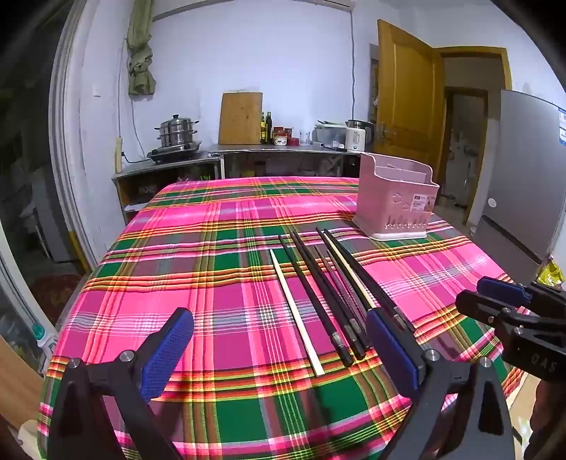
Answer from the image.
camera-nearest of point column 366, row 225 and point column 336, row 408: point column 336, row 408
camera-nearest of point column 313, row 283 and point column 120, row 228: point column 313, row 283
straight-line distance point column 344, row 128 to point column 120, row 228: 1756 mm
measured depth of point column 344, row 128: 1399 mm
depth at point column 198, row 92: 1293 mm
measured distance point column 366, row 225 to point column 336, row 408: 319 mm
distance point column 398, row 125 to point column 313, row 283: 1746 mm
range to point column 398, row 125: 1355 mm
